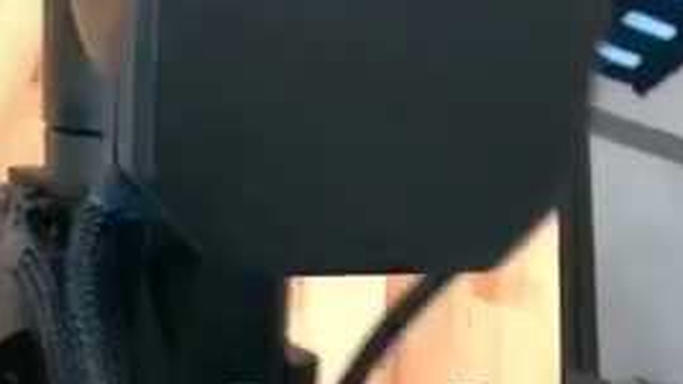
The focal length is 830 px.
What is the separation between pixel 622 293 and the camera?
5.028ft

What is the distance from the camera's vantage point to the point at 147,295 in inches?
5.59

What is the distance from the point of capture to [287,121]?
9.8cm

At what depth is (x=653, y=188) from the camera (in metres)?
1.688

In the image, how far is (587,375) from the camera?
0.398m

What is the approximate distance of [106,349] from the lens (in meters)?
0.137

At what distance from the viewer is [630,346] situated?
1483mm

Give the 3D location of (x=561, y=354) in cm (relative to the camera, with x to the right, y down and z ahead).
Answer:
(10.6, 7.9, 40.1)

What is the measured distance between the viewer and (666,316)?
1.546m

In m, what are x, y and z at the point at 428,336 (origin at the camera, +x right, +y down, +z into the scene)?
(0.039, 0.066, 0.376)

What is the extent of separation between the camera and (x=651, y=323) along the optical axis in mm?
1523
